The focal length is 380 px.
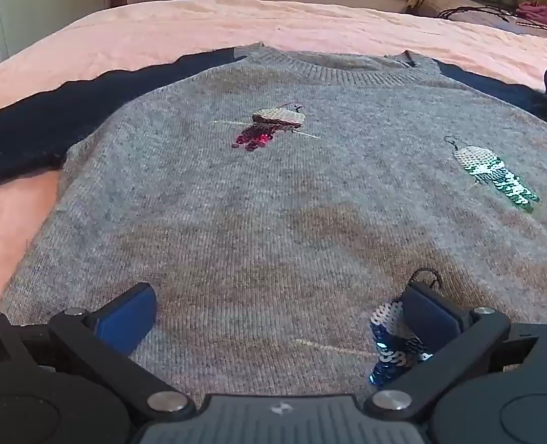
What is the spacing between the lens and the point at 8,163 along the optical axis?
0.664 ft

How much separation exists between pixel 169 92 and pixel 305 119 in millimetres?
100

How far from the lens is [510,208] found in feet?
0.617

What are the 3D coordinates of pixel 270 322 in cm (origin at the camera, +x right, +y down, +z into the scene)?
(-0.1, 3.7, 14.0)

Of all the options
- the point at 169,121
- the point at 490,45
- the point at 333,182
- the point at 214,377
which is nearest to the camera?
the point at 214,377

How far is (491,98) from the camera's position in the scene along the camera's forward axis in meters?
0.302

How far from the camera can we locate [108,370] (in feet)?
0.228

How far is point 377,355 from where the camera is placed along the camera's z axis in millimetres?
129

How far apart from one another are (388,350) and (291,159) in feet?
0.397

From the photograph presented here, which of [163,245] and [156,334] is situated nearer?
[156,334]

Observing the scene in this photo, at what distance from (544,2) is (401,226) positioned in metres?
1.698

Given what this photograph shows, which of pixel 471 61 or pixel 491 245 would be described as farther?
pixel 471 61

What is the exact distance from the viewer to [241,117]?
25.7 cm

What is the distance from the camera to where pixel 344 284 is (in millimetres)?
152

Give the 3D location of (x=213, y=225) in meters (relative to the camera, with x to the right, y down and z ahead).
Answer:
(-0.027, 0.002, 0.175)

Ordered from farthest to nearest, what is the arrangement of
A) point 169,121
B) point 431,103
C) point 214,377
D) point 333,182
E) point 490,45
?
point 490,45 > point 431,103 > point 169,121 > point 333,182 > point 214,377

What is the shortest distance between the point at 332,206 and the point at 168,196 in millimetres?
82

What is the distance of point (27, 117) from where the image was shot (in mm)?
247

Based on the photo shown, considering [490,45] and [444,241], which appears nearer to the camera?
[444,241]

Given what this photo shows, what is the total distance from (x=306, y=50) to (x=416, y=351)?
0.343m

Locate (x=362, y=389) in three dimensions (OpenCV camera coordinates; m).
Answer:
(0.030, 0.058, 0.121)

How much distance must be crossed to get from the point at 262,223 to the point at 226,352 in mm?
65

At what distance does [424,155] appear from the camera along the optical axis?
0.226 m
